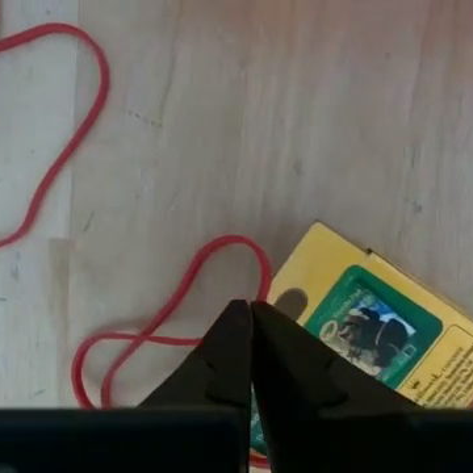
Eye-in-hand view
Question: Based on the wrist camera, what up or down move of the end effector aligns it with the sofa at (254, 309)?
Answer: There isn't a sofa in this view.

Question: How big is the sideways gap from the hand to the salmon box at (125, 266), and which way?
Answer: I can't answer that: there isn't a salmon box in the photo.

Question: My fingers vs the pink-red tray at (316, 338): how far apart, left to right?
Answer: This image doesn't seem to have a pink-red tray in it.

